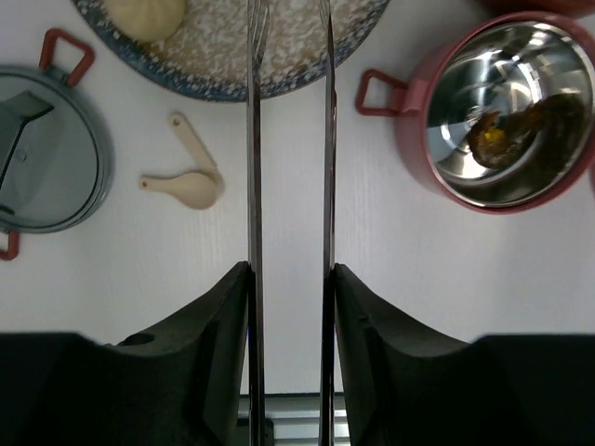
Prompt: is the speckled plate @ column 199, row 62 on the gripper's right side
1) No 2) Yes
Response: 1

Prompt: Which way is the red handle @ column 11, row 253 from the fingertips, left or right, and how far?
1) right 272 mm 2) left 272 mm
Response: 2

Prompt: The speckled plate — how far ahead of the fingertips along the approach axis?
1) 367 mm 2) 213 mm 3) 124 mm
Response: 2

Prompt: Along the approach axis only, how far from the fingertips to the red handle @ column 11, row 253?
1) 57 mm 2) 245 mm 3) 118 mm
Response: 3

